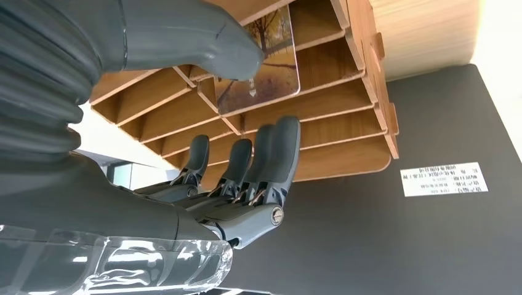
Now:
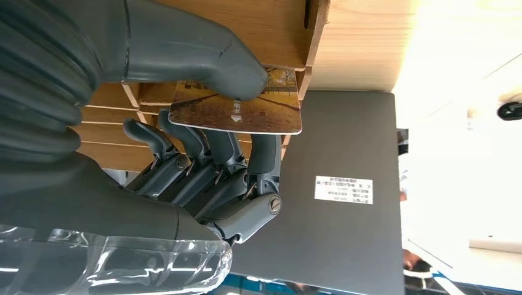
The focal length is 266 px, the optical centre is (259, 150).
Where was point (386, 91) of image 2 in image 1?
[466, 62]
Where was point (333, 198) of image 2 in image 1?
[430, 192]
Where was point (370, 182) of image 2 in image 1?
[476, 165]
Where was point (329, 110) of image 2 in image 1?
[398, 98]
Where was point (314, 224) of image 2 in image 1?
[412, 227]
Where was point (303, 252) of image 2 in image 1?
[407, 264]
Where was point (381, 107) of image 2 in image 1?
[462, 80]
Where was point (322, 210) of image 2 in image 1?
[419, 208]
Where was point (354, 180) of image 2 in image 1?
[453, 166]
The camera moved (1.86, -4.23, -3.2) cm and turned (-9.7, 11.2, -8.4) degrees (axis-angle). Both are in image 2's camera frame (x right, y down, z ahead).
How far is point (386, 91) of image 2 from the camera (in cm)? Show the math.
In image 1: (466, 62)
Lens distortion: small
With the camera's turn undone = (466, 62) rotated by (9.7, -11.2, 8.4) degrees = (414, 50)
Shift in y = 50 - 91 = -41 px
Pixels from centre = 50 - 150 = -100 px
Depth = (focal length * move down - pixels from centre * move ahead) / shift = (266 * (-4.23) - (-100) * (-3.2)) / (-41) = (-1125.18 - 320) / (-41) = -1445.18 / (-41) = 35.2 cm
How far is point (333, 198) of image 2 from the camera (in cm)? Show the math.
In image 1: (430, 192)
Lens distortion: small
With the camera's turn undone = (430, 192) rotated by (9.7, -11.2, 8.4) degrees = (358, 163)
Shift in y = 163 - 198 = -35 px
Pixels from centre = 163 - 150 = 13 px
Depth = (focal length * move down - pixels from centre * move ahead) / shift = (266 * (-4.23) - 13 * (-3.2)) / (-35) = (-1125.18 - (-41.6)) / (-35) = -1083.58 / (-35) = 31.0 cm
